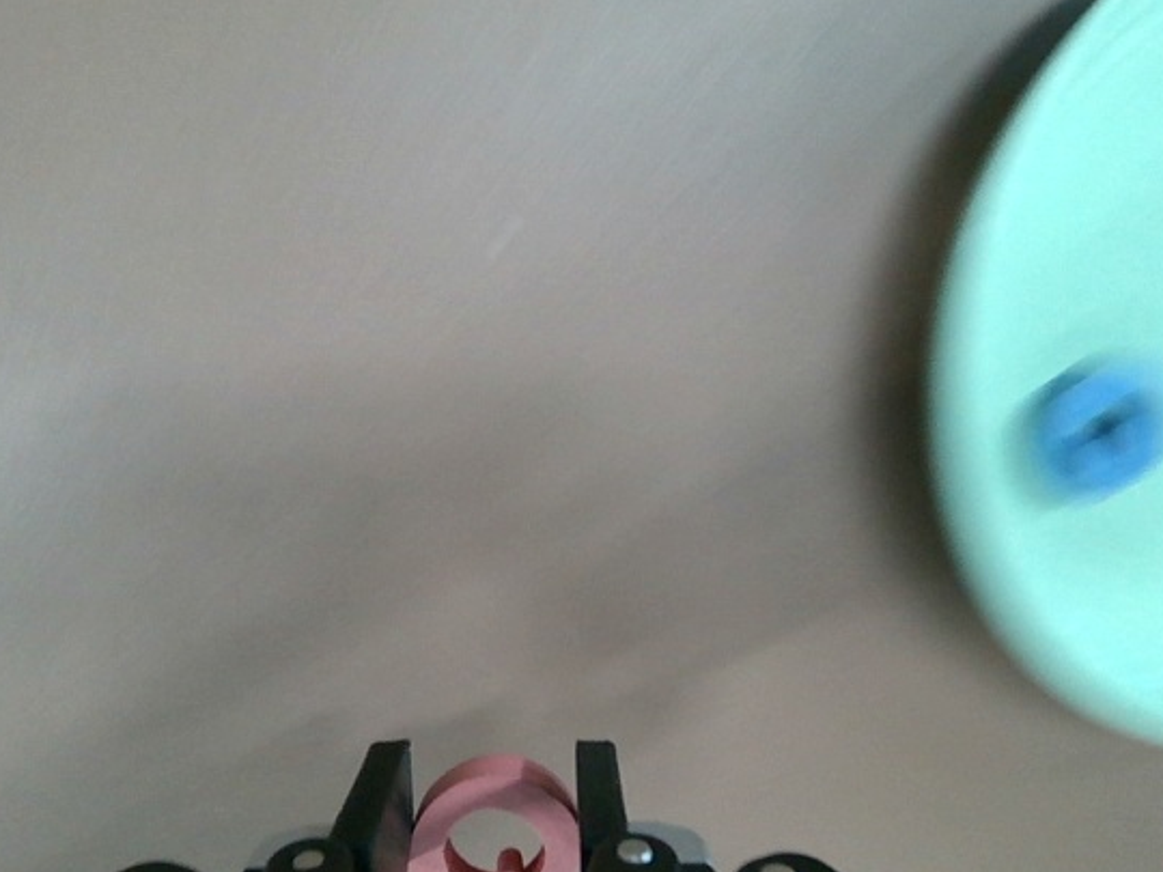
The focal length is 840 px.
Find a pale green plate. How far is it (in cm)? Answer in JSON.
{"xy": [1088, 268], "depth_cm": 18.9}
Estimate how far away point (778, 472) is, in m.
0.197
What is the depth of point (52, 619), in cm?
19.0
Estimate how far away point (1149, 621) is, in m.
0.205
